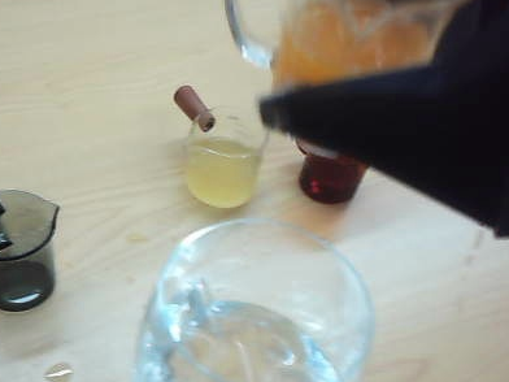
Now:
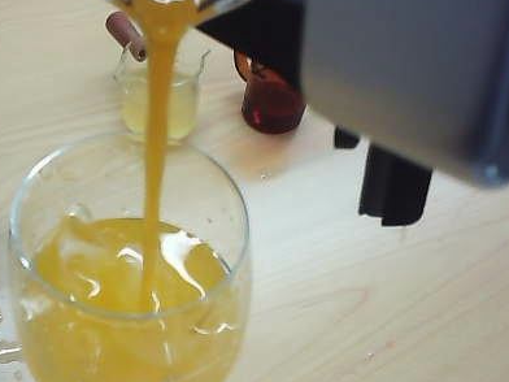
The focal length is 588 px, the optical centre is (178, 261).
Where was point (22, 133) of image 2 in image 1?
[90, 194]
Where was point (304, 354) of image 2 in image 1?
out of view
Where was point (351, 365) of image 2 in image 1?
out of view
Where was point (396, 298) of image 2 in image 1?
[454, 371]
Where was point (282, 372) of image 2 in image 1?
out of view
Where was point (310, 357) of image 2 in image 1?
out of view
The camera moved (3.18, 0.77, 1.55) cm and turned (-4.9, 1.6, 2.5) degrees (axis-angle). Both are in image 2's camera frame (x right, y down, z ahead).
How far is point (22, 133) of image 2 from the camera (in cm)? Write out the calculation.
In image 1: (90, 194)
Lens distortion: small
Without the rotation = (90, 194) rotated by (4.9, -1.6, -2.5) degrees = (68, 146)
Disparity in x = 68 - 22 = 46 px
Pixels from centre = 68 - 178 = -110 px
Depth = (focal length · move right - pixels from centre · move ahead) / disparity = (588 · 3.18 - (-110) · 1.55) / 46 = (1869.84 - (-170.5)) / 46 = 2040.34 / 46 = 44.4 cm
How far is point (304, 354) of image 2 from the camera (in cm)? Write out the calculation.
In image 1: out of view, so can't triangulate
Estimated depth ≈ 36.3 cm
